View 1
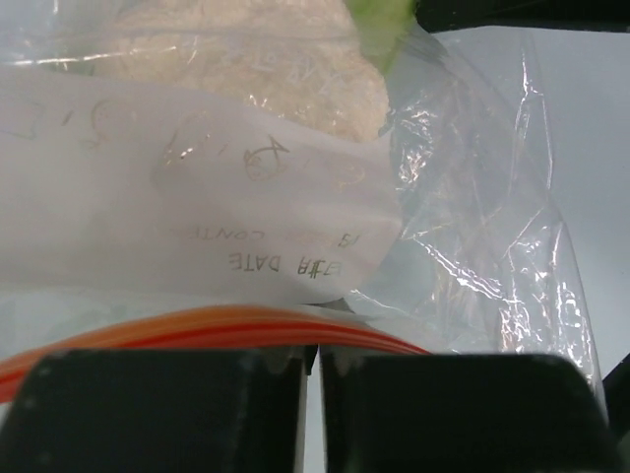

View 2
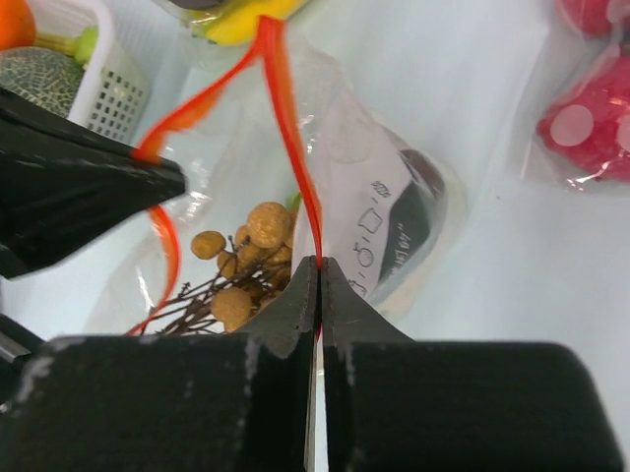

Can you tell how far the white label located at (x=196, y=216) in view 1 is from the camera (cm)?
11.4cm
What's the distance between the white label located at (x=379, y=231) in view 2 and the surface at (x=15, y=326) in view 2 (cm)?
52.0cm
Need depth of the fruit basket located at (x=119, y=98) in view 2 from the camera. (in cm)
38.3cm
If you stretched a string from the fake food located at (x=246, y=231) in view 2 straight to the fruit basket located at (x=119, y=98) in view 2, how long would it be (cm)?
25.3cm
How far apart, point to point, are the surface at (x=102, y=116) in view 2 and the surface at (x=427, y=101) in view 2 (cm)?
31.0cm
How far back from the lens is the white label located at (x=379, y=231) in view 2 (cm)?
18.7cm
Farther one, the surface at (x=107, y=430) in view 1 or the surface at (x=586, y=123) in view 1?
The surface at (x=586, y=123) in view 1
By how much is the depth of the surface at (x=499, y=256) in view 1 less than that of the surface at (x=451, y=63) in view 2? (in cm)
14.7cm
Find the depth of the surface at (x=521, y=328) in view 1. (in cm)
19.9cm
